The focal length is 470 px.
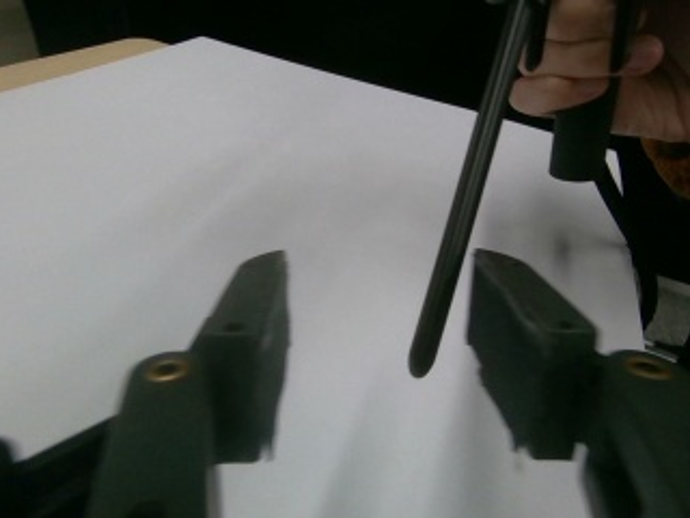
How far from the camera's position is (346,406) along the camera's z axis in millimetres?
196

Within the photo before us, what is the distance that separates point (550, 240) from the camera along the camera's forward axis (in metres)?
0.329

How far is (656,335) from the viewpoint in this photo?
127.3cm

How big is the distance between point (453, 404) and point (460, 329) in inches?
1.94

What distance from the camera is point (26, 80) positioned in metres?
0.439

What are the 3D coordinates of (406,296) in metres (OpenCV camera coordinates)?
(0.034, 0.021, 0.258)

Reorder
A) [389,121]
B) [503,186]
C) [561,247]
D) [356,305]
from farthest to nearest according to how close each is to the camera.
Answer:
[389,121] > [503,186] > [561,247] > [356,305]

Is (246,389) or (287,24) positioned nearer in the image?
(246,389)

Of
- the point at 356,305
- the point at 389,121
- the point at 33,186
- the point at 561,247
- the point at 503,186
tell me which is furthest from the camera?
the point at 389,121

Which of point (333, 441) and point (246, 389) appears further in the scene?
point (333, 441)

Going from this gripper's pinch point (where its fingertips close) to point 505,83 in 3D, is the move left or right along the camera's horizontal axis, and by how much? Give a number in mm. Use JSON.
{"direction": "right", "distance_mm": 31}

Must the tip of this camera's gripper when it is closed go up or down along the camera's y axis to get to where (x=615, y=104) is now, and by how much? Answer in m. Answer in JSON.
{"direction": "up", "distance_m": 0.072}

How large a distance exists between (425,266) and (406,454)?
0.411ft

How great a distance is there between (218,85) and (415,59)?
21.95 inches

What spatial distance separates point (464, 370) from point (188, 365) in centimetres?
17.9

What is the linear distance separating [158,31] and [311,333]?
1293 mm

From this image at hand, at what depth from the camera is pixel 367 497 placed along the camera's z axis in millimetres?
167

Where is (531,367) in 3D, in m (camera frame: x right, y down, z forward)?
(0.030, 0.017, 0.075)

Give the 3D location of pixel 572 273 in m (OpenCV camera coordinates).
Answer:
(0.145, 0.009, 0.302)

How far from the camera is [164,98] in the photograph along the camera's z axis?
41.7 cm

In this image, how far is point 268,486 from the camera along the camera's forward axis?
16.5cm

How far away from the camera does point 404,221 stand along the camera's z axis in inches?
12.54

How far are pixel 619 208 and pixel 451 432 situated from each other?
264 mm

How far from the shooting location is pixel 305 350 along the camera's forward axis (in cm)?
21.7

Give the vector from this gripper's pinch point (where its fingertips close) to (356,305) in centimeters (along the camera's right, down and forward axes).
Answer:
(-0.1, 1.7, 13.2)

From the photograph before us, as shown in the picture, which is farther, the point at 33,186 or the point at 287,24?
the point at 287,24

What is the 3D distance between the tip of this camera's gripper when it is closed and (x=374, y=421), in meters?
0.099
